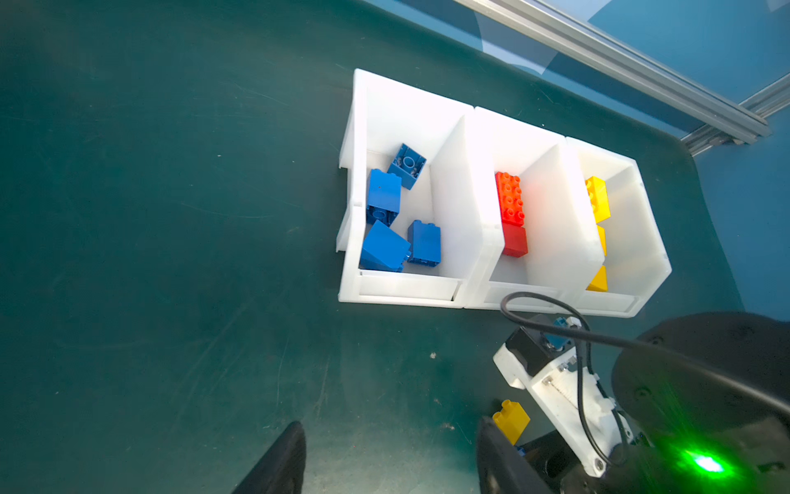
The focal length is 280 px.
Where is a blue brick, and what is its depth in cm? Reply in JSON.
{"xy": [424, 234], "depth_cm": 28.0}
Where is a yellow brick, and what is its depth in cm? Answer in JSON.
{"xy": [602, 287], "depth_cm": 32.3}
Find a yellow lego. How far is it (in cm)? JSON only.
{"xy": [511, 419], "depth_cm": 25.9}
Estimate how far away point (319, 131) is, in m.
0.298
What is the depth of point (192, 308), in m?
0.215
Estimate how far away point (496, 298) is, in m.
0.265
